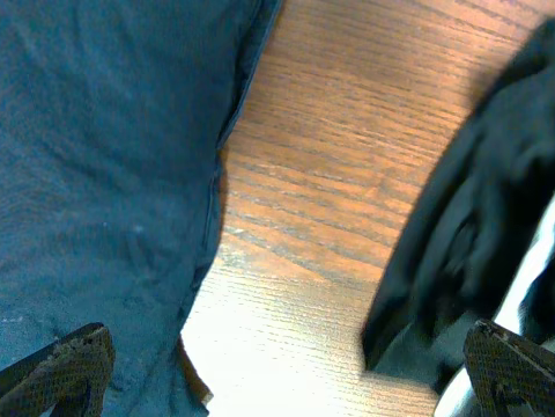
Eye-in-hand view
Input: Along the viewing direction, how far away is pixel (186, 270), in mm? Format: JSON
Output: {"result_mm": 215}
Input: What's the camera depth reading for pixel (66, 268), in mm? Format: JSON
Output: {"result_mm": 185}
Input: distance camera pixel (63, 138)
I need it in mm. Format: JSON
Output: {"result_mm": 174}
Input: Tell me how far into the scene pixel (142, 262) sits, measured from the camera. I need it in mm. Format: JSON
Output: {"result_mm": 201}
